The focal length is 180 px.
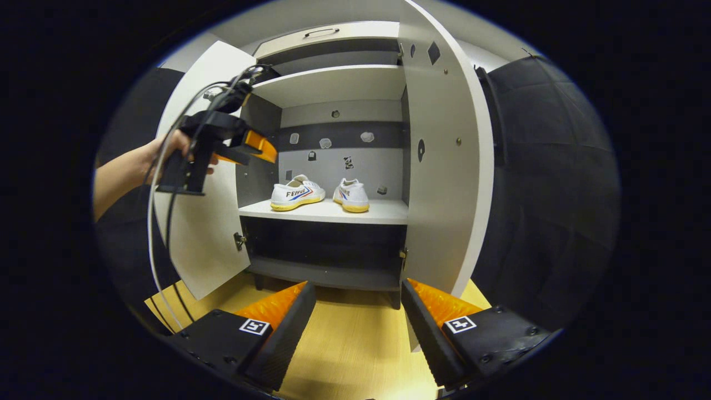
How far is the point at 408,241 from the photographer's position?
36.2cm

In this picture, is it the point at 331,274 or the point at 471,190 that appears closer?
the point at 471,190

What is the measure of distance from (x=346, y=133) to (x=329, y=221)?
0.408 m

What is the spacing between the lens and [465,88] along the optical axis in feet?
0.327

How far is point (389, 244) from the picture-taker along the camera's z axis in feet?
2.168

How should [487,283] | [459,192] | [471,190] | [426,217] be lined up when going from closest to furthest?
[471,190] → [459,192] → [426,217] → [487,283]

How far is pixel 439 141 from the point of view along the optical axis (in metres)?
0.189

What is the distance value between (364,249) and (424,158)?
17.99 inches

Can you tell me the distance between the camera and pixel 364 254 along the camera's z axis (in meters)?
0.580

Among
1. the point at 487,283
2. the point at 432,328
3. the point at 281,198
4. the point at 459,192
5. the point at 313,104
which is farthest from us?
the point at 487,283

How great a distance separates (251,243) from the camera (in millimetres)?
503

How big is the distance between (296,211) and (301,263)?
20.5 cm

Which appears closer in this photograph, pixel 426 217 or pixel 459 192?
pixel 459 192

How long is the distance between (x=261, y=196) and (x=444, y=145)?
0.596m

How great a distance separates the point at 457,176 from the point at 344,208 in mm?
314

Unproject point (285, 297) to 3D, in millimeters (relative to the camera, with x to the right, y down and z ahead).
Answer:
(-53, 78, 108)

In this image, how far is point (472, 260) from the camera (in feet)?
0.406

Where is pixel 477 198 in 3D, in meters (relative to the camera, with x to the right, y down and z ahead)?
(0.093, -0.005, 0.114)

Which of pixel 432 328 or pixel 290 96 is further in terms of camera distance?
pixel 290 96

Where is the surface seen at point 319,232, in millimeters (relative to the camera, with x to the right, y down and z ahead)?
(-152, 129, 702)

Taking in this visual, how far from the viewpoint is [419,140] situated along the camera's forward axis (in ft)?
0.909

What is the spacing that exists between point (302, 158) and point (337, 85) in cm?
34.2

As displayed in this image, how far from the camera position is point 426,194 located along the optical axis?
25.4cm
